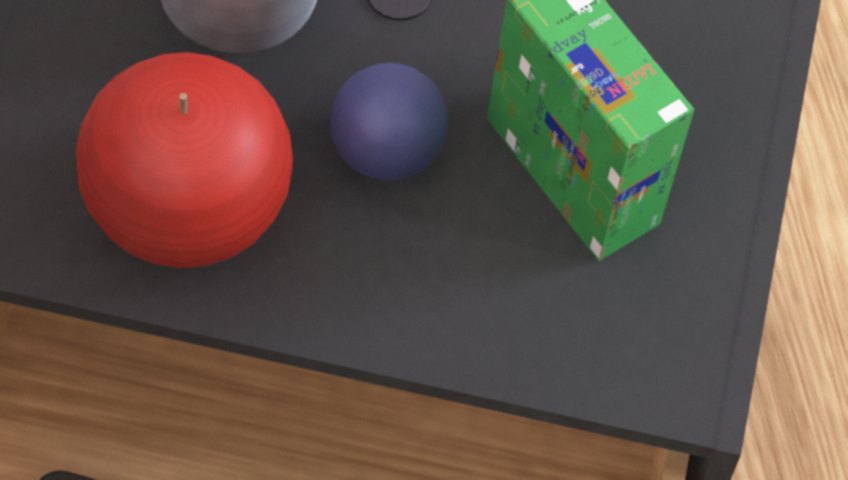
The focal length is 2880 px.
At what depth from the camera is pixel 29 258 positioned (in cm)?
103.0

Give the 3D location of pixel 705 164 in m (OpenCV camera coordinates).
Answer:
(0.104, -0.028, 1.065)

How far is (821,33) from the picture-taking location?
1.34m

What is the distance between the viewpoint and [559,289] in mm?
1038

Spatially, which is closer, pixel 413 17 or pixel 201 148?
pixel 201 148

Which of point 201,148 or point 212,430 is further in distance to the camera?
point 212,430

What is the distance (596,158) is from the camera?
1.00 metres

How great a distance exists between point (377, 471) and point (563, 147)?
6.54 inches

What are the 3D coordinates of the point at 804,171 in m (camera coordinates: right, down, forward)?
(0.173, -0.031, 1.311)

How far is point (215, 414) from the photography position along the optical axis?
3.655ft

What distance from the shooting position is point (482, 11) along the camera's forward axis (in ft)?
3.57

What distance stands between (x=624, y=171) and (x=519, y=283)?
75 mm

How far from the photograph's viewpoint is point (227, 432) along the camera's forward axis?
1.11m

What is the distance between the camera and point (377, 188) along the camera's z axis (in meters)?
1.05

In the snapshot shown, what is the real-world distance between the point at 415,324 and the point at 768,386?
0.28 metres

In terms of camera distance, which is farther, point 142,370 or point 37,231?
point 142,370

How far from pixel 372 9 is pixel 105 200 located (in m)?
0.15
